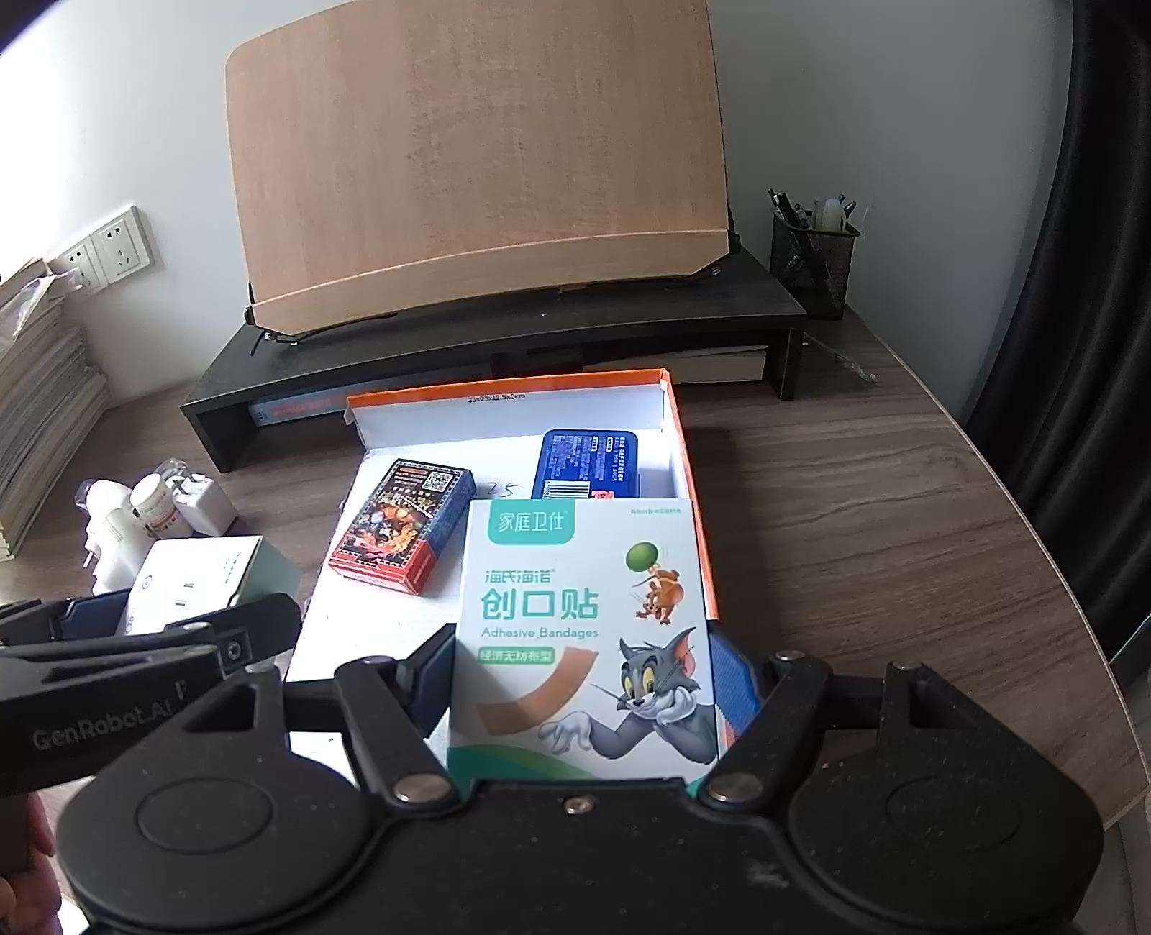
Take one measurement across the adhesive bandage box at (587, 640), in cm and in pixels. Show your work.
Real span: about 6.2 cm
Edge pixels: (457, 640), (711, 640)
Apparent span = 711 - 457 = 254 px
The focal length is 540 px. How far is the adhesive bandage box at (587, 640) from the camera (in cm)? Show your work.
Depth = focal length * real span / apparent span = 540 * 6.2 / 254 = 13.2 cm
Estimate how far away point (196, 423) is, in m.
0.35
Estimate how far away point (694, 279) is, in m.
0.37
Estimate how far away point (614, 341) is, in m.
0.37
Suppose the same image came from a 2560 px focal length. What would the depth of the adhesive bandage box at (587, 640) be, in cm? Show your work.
Depth = focal length * real span / apparent span = 2560 * 6.2 / 254 = 62.5 cm
